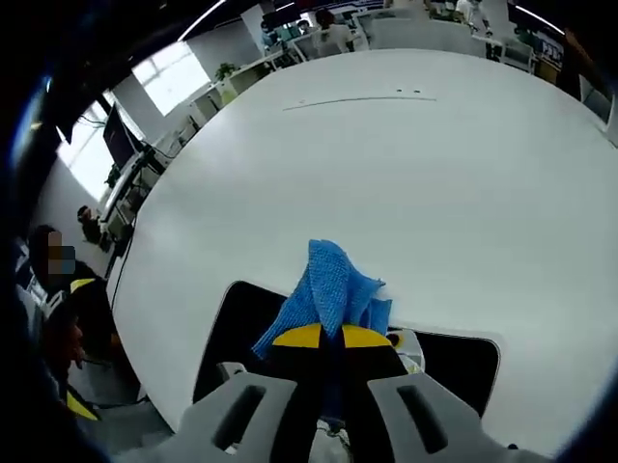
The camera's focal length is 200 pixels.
1. What depth does the camera see the spot at (486, 266) at, in inches? Number only.
4.6
2. What depth would a depth sensor at the camera report for the spot at (408, 288), in inches? Number only.
5.3
3. What's farther from the viewpoint: the spot at (442, 160) or the spot at (490, 272)?
spot at (442, 160)
4. what is distance of the spot at (433, 314) to the camera
In inches, please. Number only.
4.6
5. Give an estimate of the distance between the spot at (415, 346) and the spot at (490, 272). In inches, please. Number only.
3.3
6. Give me the range from the camera to the spot at (196, 376). In inches, please. Number only.
5.6
7. Check whether the distance from the camera to the spot at (415, 346) exceeds 2.1 inches. True or false?
True.
8. dist the spot at (196, 376) to the spot at (408, 288), in inches? Number only.
8.6
